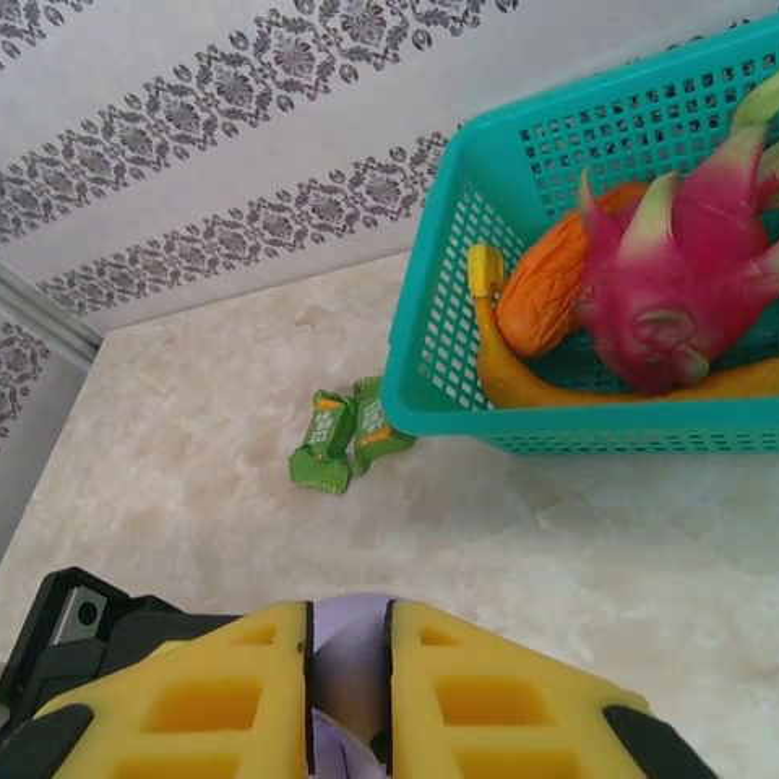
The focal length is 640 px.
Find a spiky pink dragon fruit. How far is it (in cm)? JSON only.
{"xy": [684, 268], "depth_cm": 32.2}
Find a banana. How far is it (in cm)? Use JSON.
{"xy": [512, 385], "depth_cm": 40.5}
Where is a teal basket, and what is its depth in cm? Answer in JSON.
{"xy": [641, 120], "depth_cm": 42.5}
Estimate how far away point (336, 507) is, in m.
0.490
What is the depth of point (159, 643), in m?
0.177
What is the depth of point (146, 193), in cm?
61.7
